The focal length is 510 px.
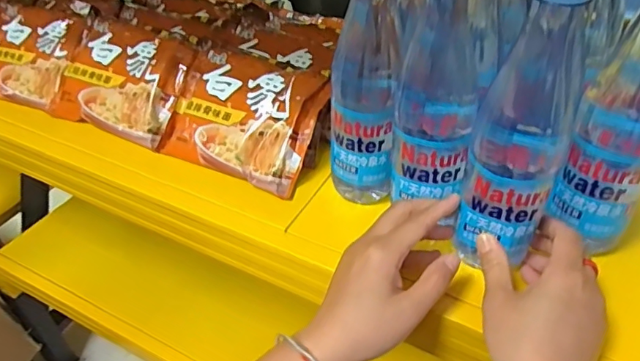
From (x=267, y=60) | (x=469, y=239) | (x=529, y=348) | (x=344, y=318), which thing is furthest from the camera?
(x=267, y=60)

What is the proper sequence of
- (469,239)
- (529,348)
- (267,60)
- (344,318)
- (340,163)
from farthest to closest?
1. (267,60)
2. (340,163)
3. (469,239)
4. (344,318)
5. (529,348)

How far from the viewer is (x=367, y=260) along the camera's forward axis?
36.0 cm

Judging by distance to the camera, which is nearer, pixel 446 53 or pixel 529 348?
pixel 529 348

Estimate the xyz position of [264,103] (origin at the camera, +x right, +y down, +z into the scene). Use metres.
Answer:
(-0.055, -0.076, 0.506)

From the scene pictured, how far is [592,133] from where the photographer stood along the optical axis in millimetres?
363

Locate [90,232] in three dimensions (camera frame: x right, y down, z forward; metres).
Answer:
(-0.463, 0.104, 1.029)

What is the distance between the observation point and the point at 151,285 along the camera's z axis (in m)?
1.095

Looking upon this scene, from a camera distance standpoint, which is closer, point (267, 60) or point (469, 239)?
point (469, 239)

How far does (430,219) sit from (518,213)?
0.199 feet

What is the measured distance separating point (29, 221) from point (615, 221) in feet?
3.522

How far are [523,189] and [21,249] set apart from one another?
967mm

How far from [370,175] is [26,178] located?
0.848 meters

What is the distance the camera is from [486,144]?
0.351 meters

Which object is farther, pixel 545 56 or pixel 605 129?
pixel 605 129

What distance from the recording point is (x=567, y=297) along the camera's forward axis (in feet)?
1.066

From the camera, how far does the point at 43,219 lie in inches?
40.28

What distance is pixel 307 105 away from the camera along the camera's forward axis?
49.8cm

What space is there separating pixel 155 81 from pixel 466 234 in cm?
37.3

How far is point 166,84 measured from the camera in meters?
0.563

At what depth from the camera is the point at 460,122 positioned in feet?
1.223

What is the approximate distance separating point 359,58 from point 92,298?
0.916m

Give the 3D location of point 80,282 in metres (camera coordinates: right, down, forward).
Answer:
(-0.494, 0.210, 1.054)
